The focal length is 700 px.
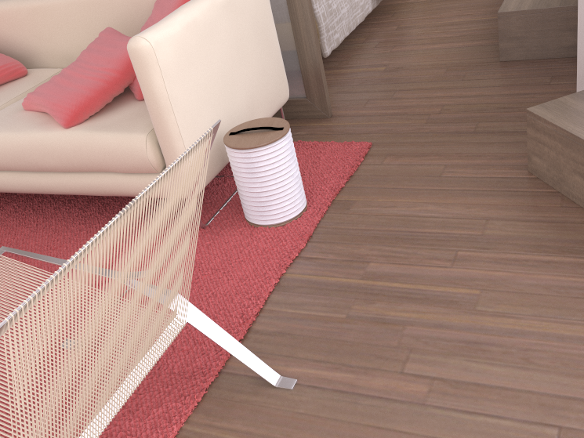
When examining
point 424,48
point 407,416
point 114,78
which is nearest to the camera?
point 407,416

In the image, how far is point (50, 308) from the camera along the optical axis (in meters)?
1.06

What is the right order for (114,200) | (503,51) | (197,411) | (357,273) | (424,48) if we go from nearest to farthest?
1. (197,411)
2. (357,273)
3. (114,200)
4. (503,51)
5. (424,48)

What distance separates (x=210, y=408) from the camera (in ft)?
5.90

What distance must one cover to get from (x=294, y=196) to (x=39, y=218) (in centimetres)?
119

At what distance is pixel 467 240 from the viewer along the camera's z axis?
2.21 m

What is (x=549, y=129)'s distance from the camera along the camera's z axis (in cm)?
228

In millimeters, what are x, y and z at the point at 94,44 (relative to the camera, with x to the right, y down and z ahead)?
(-806, -712, 2862)

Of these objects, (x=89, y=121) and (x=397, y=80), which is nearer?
(x=89, y=121)

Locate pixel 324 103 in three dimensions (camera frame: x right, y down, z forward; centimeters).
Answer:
(15, -54, 325)

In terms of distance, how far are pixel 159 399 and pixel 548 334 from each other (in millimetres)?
1034

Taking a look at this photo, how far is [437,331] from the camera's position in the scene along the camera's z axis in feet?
6.15

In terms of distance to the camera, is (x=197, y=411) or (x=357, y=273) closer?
(x=197, y=411)

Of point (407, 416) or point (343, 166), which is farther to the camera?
point (343, 166)

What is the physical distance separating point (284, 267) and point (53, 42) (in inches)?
73.6

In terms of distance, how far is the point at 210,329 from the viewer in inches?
71.5

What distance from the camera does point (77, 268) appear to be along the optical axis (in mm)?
1090

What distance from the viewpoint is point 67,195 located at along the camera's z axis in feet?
10.2

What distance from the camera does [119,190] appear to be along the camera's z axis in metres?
2.58

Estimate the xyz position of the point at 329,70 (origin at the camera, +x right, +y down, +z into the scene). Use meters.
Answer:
(0.21, -0.81, 3.84)

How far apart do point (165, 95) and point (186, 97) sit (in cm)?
11

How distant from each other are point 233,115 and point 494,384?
145 cm

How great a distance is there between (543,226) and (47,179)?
72.1 inches
